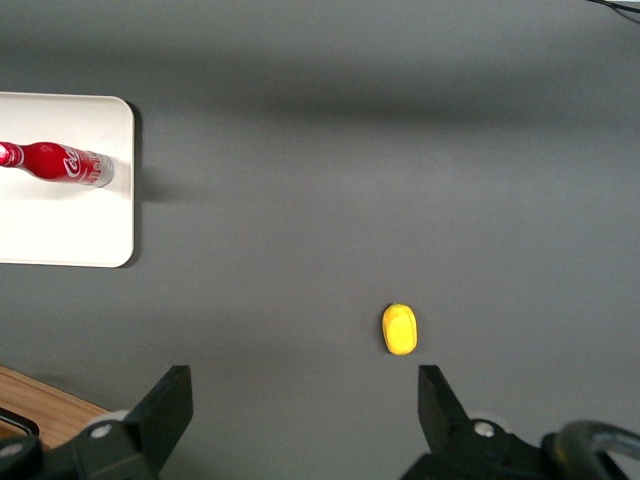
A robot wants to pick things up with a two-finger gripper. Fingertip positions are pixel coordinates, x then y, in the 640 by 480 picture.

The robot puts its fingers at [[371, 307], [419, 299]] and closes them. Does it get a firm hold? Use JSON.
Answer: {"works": false, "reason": "slips"}

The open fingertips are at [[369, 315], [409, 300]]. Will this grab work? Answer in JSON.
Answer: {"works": false, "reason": "slips"}

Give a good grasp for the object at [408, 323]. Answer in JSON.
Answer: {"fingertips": [[375, 326], [419, 326]]}

